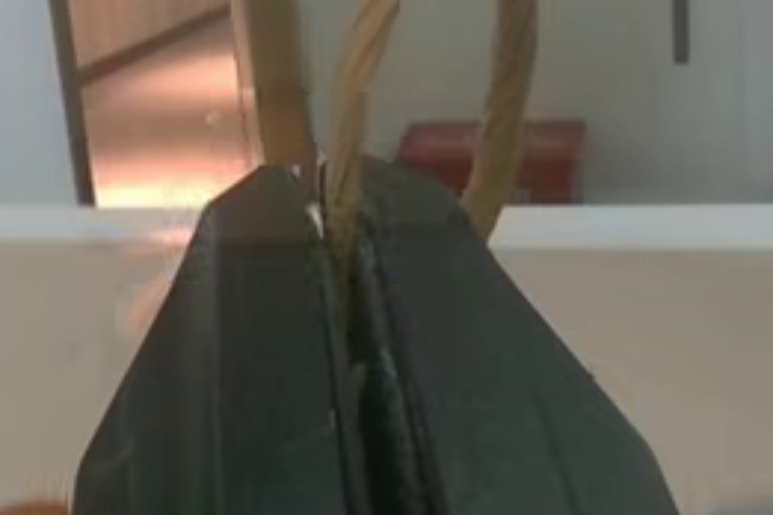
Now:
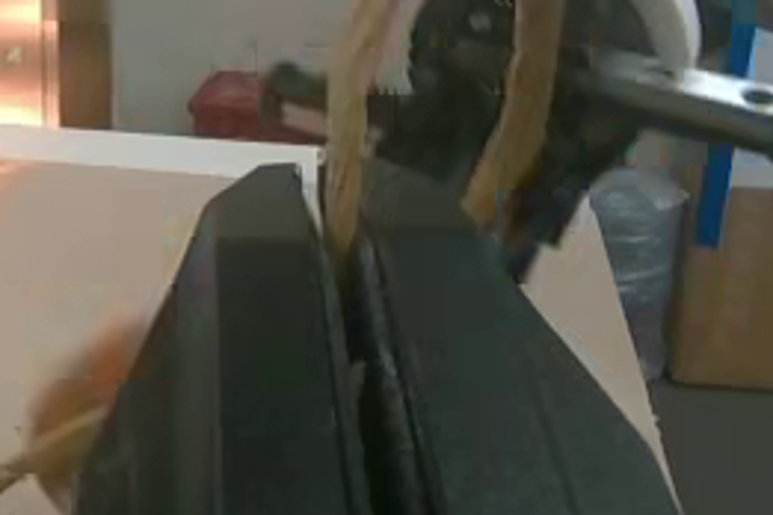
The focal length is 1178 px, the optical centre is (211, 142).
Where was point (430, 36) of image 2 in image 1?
moved
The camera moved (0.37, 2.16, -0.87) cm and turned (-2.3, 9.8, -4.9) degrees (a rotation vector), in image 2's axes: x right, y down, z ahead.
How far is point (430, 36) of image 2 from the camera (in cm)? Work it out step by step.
Match in image 1: it moved, so can't triangulate
Depth by eye: about 23.5 cm
